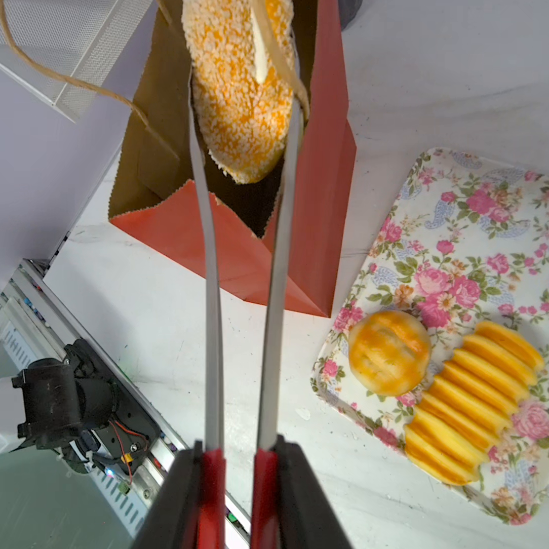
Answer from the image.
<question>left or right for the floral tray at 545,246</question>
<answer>That's right.</answer>
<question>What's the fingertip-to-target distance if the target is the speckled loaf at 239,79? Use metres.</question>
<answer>0.131 metres, roughly.</answer>
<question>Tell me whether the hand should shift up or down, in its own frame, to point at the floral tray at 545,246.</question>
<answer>Move down.</answer>
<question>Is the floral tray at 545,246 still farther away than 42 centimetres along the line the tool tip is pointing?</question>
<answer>no</answer>
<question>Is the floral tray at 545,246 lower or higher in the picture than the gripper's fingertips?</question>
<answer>The floral tray at 545,246 is higher in the picture.</answer>
